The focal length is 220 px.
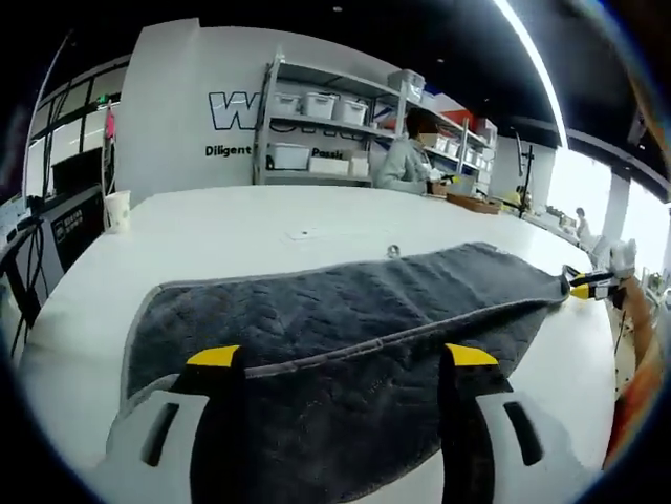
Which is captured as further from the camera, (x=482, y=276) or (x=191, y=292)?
(x=482, y=276)

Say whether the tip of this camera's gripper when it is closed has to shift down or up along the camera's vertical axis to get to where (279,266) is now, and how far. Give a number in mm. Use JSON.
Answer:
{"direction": "up", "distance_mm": 31}

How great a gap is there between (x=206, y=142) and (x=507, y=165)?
5.976 meters

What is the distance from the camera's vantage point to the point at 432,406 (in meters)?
0.119

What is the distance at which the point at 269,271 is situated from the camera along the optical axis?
278mm

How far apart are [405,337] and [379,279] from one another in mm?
101

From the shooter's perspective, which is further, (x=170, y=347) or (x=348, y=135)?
(x=348, y=135)

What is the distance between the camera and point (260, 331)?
173mm

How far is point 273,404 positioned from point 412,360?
0.114 m

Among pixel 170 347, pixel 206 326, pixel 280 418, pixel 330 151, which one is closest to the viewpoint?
pixel 280 418

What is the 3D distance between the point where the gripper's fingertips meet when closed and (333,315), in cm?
8.4

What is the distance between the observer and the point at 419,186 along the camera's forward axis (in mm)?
1315

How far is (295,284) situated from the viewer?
0.816 feet

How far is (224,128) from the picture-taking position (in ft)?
6.321

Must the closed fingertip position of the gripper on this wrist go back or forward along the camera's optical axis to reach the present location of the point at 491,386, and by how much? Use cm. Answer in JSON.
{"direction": "back", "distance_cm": 6.4}

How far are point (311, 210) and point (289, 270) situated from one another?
319mm

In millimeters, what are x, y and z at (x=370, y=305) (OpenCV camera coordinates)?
(32, 56, 228)

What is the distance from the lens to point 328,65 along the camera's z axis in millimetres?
2102

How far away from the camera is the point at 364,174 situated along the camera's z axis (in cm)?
256.9

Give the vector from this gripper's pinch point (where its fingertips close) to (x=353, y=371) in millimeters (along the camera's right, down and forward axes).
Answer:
(13, 39, 24)

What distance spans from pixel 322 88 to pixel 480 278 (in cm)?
281.5

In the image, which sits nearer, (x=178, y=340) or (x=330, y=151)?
(x=178, y=340)

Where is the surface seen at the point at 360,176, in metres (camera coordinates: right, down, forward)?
(0.228, -0.836, 2.396)

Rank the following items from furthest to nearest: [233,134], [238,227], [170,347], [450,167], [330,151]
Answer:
[450,167] > [330,151] > [233,134] > [238,227] > [170,347]

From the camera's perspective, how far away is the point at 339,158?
9.045ft

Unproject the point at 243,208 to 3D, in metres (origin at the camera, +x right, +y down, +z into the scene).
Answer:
(-0.253, -0.113, 0.539)

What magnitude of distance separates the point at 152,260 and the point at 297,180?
7.879ft
